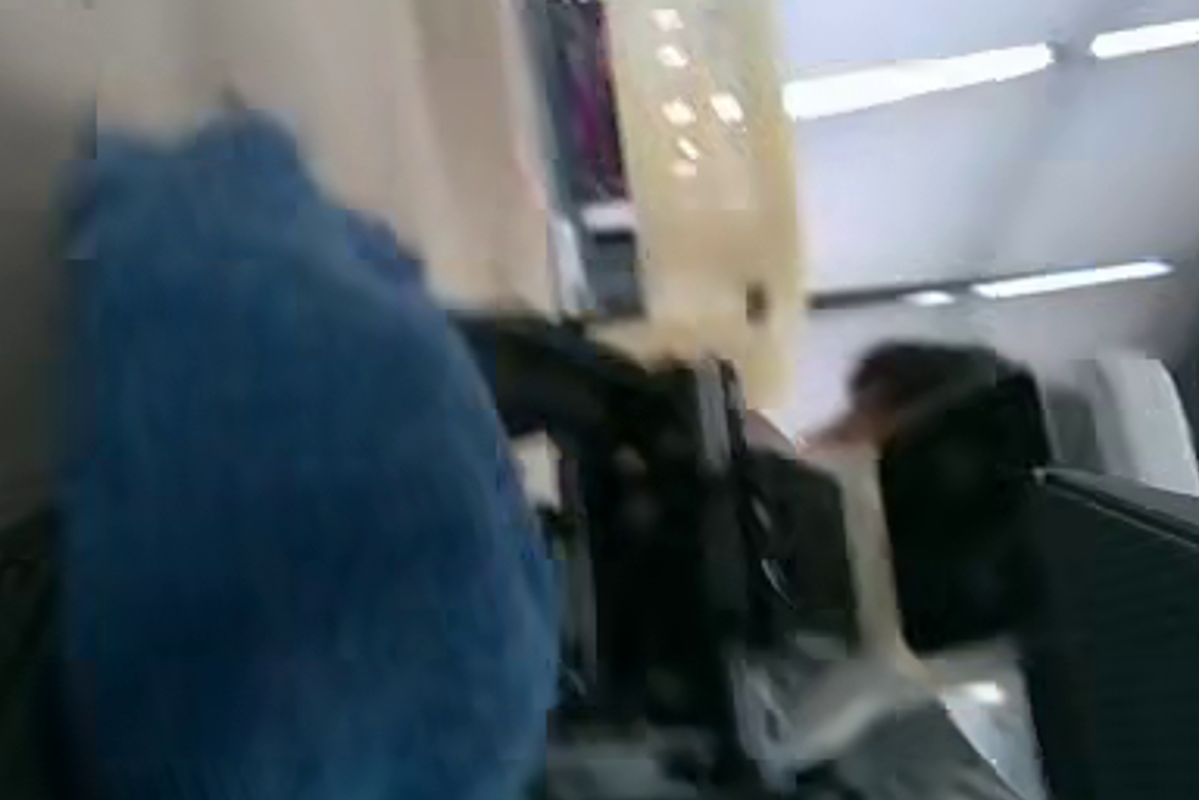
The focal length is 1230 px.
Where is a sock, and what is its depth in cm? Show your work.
Location: (295, 695)
Edges: (54, 634), (551, 634)
Apparent size = 551 - 54 = 497 px
True size ≈ 3.3 cm
Depth = focal length · true size / apparent size = 1230 · 3.3 / 497 = 8.2 cm
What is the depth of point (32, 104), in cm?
10.6
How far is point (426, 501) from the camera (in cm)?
8.0
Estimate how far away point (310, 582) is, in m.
0.077
